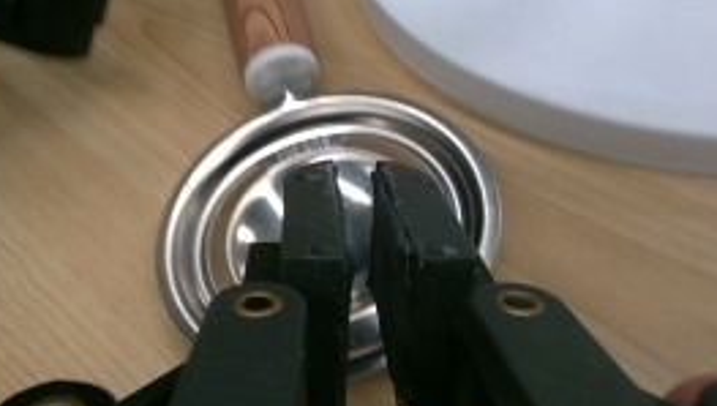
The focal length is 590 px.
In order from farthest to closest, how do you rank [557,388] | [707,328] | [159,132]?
[159,132]
[707,328]
[557,388]

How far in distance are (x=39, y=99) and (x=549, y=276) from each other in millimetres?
157

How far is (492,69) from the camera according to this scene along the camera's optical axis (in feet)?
0.490

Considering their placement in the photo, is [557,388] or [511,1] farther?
[511,1]

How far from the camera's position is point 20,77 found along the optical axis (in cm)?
18.7

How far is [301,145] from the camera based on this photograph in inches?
5.46

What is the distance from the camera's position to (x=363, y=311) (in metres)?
0.102

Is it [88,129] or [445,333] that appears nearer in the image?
[445,333]

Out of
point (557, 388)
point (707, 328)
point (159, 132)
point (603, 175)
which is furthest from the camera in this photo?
point (159, 132)

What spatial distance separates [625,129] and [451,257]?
0.262 ft

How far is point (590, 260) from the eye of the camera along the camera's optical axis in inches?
5.06

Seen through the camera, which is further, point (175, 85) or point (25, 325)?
point (175, 85)

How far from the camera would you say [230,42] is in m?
0.185

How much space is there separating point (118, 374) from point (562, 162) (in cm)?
11.1

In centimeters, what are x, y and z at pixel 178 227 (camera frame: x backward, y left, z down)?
(-12.1, 3.7, 0.5)

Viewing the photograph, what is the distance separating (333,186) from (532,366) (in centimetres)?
4.6

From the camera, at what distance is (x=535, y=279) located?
5.00 inches

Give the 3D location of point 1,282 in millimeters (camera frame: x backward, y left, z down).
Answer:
(-140, 88, 20)

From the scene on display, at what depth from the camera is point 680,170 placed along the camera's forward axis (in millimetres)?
138

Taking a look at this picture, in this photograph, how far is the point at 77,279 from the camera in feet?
0.454

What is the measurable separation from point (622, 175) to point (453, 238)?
0.251 feet

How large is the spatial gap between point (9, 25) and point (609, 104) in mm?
155

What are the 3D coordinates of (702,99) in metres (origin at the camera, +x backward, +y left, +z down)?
(-0.137, -0.077, -0.023)
